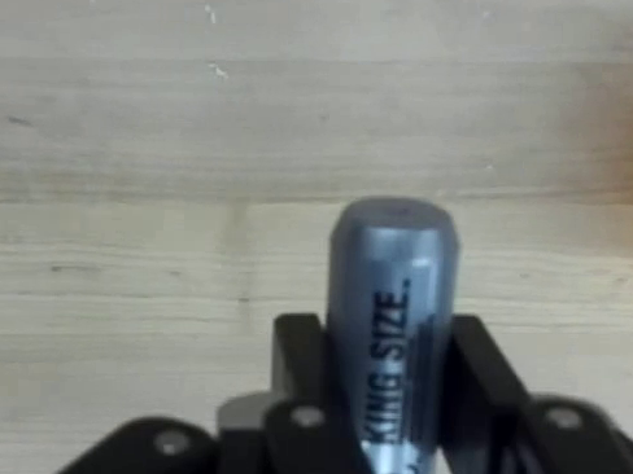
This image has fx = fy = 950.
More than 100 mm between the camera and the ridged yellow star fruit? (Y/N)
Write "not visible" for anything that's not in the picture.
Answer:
not visible
I need to know: is the marker nearer the camera than the spot at pixel x=112, y=339 is? (Y/N)
Write "not visible" for anything that's not in the picture.
Answer:
Y
